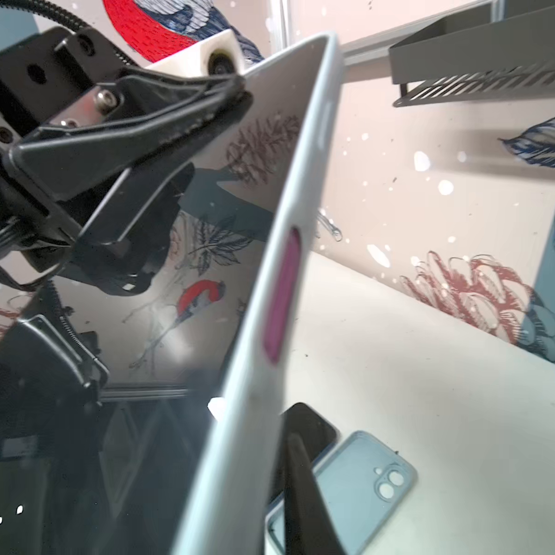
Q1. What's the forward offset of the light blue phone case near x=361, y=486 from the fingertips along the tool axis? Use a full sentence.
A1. The axial distance from the jaws to the light blue phone case is 0.134 m.

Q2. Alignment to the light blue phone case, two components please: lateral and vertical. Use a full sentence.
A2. In the wrist camera view, aligning the jaws with the light blue phone case takes a move of 0.092 m to the right and 0.245 m down.

